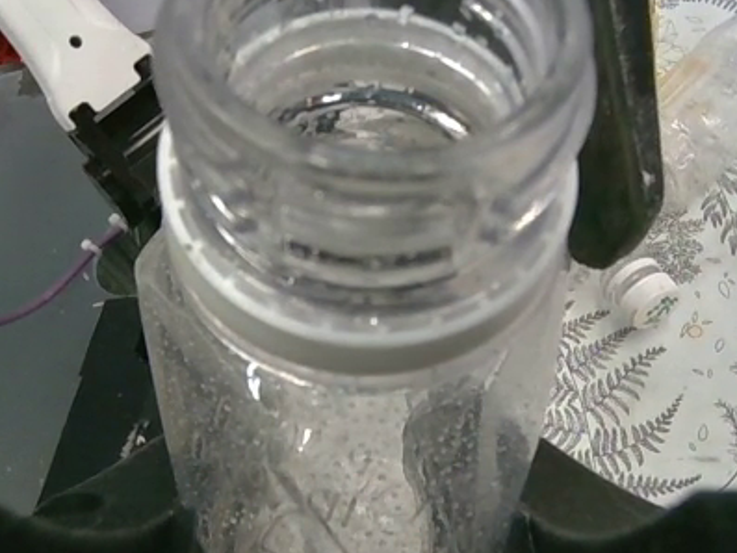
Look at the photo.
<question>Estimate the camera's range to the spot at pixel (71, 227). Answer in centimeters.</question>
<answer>About 60.4 centimeters.</answer>
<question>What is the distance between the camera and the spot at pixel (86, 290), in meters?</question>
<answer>About 0.552 meters.</answer>
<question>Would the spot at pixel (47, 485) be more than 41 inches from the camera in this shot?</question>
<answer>No.</answer>
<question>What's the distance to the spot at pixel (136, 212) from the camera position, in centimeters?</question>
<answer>About 44.6 centimeters.</answer>
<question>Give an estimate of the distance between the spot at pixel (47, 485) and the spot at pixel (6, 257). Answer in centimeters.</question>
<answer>About 23.6 centimeters.</answer>
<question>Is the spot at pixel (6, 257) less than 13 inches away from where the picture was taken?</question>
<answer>No.</answer>
